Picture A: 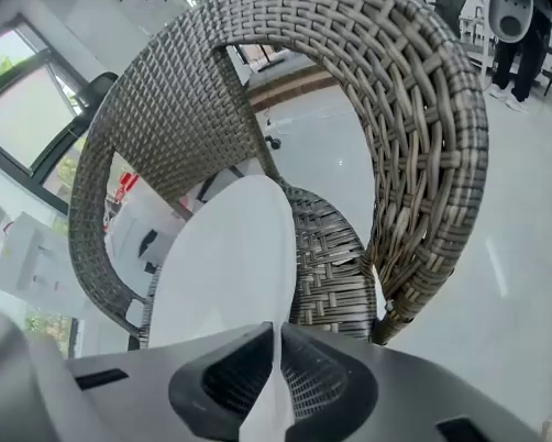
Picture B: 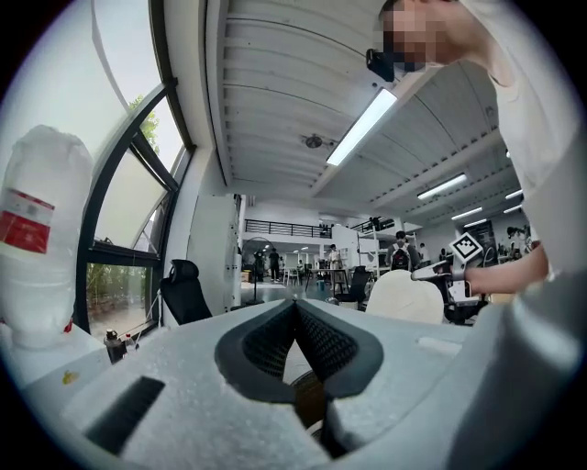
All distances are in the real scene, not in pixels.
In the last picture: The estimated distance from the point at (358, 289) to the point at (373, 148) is 2.725m.
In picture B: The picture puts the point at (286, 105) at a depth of 1.308m.
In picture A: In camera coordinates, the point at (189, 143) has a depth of 0.267m.
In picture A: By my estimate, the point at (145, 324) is 0.232m from the camera.
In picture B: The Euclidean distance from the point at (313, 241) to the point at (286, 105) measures 4.276m.
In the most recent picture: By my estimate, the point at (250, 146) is 1.952m from the camera.
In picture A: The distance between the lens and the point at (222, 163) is 0.295m.
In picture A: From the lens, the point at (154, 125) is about 0.242m away.
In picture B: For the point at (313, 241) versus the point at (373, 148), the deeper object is the point at (313, 241).
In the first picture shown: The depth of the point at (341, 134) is 0.907m.
